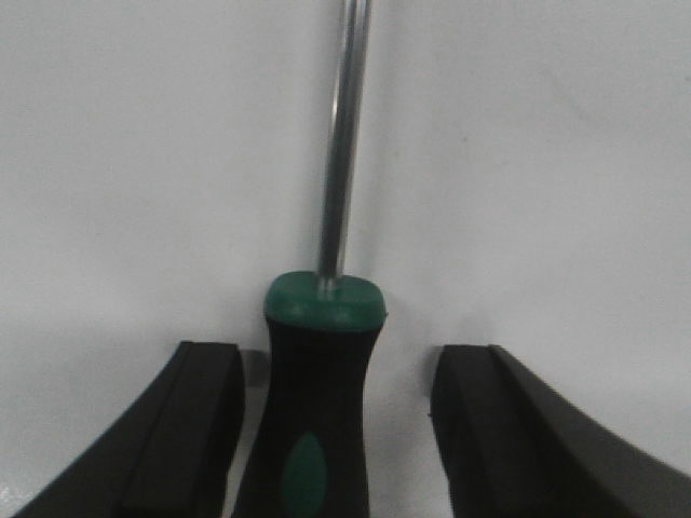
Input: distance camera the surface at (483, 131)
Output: approximately 0.112 m
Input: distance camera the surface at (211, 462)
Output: approximately 0.083 m
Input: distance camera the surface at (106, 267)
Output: approximately 0.112 m
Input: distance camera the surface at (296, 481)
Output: approximately 0.100 m
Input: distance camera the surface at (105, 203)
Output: approximately 0.110 m
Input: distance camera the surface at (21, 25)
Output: approximately 0.101 m
